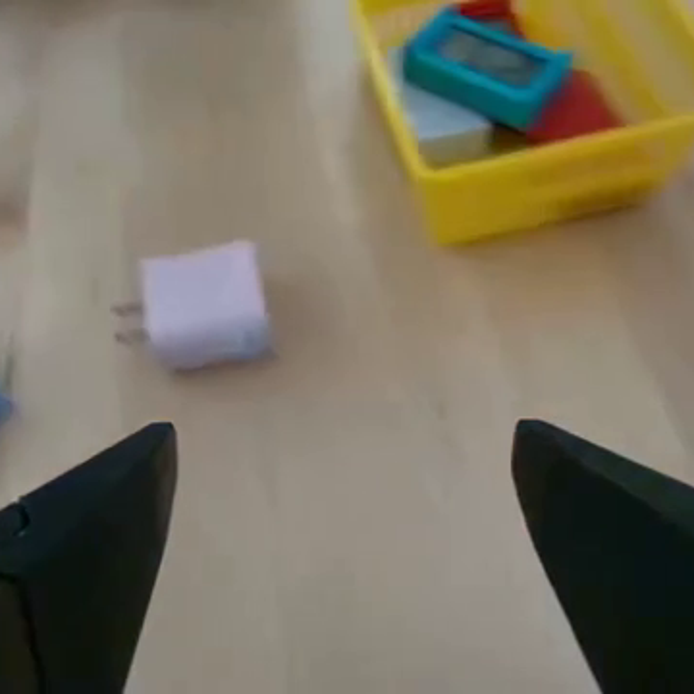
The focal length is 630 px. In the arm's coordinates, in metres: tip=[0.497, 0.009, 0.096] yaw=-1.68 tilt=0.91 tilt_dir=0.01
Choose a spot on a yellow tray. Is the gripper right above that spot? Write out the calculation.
Yellow tray: at (565, 180)
Going straight down, the gripper lands at: (375, 568)
Error right in the picture ~ 0.076 m
Error up in the picture ~ 0.121 m
Picture right, in the arm's axes = (cos(yaw), sin(yaw)) = (cos(-1.68), sin(-1.68)) = (-0.109, -0.994)
Picture up, in the arm's axes = (-sin(yaw), cos(yaw)) = (0.994, -0.109)
Move = error right * picture right + error up * picture up = 0.076 * (-0.109, -0.994) + 0.121 * (0.994, -0.109) = (0.112, -0.089) m
Target = tip + move = (0.497, 0.009) + (0.112, -0.089) = (0.609, -0.080) m
Distance to move = sqrt(0.112**2 + (-0.089)**2) = 0.143 m
Lined up (within 0.02 m)? 0.143 >= 0.02, so no
